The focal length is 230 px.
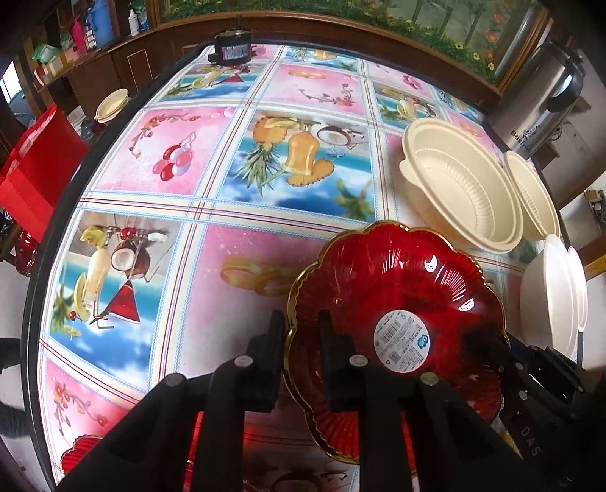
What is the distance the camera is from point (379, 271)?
0.489 ft

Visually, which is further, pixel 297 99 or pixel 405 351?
pixel 297 99

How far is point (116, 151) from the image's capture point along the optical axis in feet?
0.59

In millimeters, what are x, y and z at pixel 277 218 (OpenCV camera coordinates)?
(-17, -27, 168)

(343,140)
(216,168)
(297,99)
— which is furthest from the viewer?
(297,99)

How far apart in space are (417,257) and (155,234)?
0.19 metres

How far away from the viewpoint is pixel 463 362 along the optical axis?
126 millimetres

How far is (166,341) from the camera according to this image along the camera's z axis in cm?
12.7

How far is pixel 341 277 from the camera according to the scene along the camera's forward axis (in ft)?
0.46

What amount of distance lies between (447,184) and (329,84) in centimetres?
20.4

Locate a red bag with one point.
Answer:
(38, 178)

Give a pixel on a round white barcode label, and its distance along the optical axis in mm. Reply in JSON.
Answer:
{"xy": [402, 336], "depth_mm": 140}

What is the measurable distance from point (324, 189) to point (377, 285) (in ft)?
0.29

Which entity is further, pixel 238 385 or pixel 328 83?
pixel 328 83

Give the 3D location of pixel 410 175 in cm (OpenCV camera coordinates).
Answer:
(7.8, -5.7, 14.6)

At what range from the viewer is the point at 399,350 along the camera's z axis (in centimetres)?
13.6

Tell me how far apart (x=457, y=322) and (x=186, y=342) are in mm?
192

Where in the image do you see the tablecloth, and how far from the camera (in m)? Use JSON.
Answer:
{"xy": [212, 212], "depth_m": 0.164}

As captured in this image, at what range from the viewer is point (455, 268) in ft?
0.48

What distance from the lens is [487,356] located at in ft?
0.36
